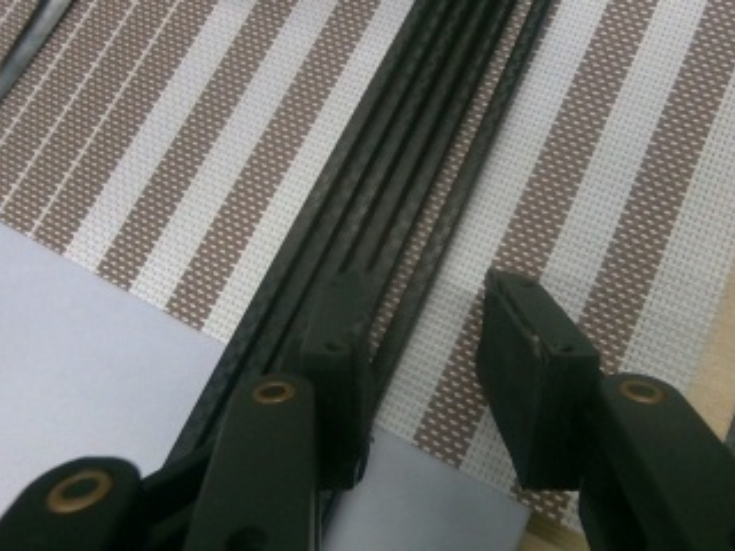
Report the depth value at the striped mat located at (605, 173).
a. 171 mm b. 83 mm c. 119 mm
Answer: c.
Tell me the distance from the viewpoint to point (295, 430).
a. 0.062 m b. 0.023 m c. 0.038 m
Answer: a.
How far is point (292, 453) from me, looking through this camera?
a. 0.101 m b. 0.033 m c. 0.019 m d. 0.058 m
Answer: d.
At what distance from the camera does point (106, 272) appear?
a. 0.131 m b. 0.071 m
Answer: a.
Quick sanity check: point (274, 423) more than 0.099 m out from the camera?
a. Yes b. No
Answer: b.
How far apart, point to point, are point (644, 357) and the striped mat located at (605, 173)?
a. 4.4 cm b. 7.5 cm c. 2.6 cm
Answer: a.
